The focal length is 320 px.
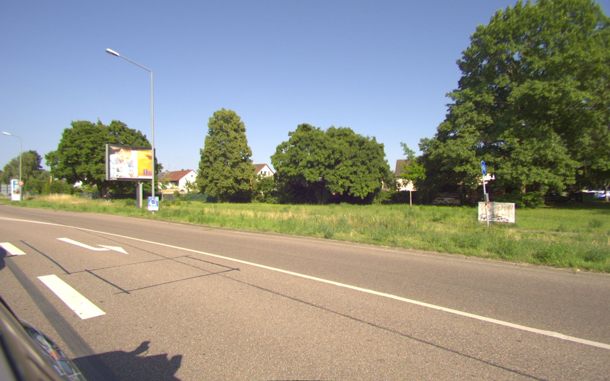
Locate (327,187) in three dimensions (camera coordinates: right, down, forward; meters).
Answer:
(3.22, -0.18, 38.12)

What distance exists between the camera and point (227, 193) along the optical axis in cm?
5479

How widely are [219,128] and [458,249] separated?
4598 centimetres

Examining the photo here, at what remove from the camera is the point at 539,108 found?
33.1 metres

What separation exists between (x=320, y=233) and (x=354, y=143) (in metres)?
29.2

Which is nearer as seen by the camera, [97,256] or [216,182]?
[97,256]

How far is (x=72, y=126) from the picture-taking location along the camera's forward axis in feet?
193

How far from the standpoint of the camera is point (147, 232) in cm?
1320

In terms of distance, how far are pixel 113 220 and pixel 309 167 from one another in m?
21.5

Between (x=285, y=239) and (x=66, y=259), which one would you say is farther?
(x=285, y=239)

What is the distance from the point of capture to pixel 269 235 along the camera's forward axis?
1206 cm

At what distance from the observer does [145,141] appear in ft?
204

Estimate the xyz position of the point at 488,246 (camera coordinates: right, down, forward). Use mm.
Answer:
(4848, 1421, 8156)

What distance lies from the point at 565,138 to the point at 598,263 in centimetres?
3141

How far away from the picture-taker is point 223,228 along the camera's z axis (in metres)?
14.3

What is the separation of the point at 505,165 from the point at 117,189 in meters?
65.3

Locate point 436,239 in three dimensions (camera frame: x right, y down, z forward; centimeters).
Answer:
(399, 142, 927)

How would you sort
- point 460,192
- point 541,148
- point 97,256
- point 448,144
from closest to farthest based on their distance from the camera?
point 97,256 → point 541,148 → point 448,144 → point 460,192

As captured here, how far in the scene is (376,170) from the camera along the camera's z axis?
38710mm

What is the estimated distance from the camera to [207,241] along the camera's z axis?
10430mm

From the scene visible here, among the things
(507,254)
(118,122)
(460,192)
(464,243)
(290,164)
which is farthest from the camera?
(118,122)

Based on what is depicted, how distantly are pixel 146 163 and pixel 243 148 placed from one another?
23.4 metres
